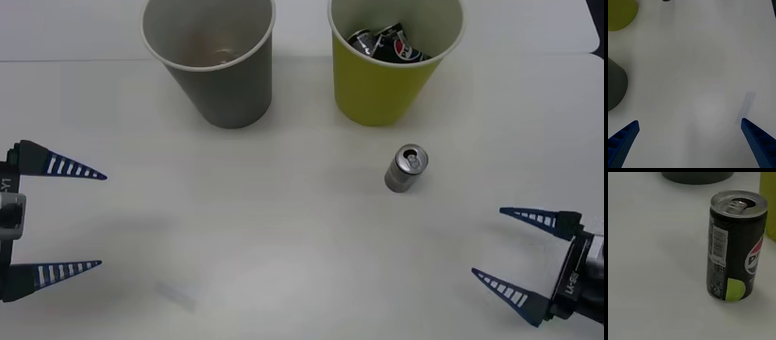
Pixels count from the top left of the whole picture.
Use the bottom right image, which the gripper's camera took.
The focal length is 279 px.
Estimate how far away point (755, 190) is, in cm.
51.3
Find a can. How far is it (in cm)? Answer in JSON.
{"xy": [736, 247], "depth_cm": 24.9}
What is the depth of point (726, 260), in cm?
26.0
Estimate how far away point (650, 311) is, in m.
0.281
